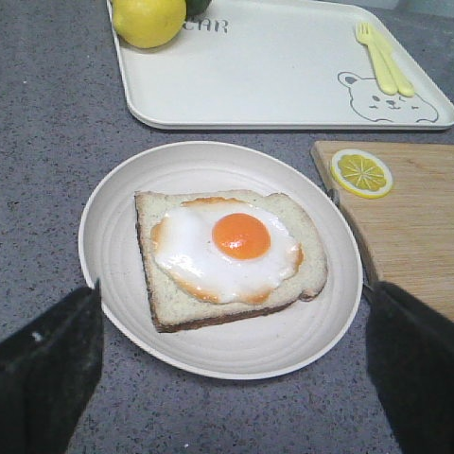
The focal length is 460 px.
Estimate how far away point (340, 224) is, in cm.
36.3
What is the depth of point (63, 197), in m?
0.35
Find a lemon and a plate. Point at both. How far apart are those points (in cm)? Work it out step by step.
Lemon: at (148, 24), depth ≈ 46.5 cm
Plate: at (261, 347), depth ≈ 30.3 cm
Offset across the image ≈ 29.2 cm
Depth offset = 46.5 - 30.3 = 16.2 cm
Distance = sqrt(offset across the image^2 + depth offset^2) = sqrt(29.2^2 + 16.2^2) = 33.4 cm
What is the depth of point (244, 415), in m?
0.28
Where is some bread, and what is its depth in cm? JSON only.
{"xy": [177, 311], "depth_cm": 29.1}
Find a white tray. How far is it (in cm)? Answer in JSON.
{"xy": [254, 63], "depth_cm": 54.5}
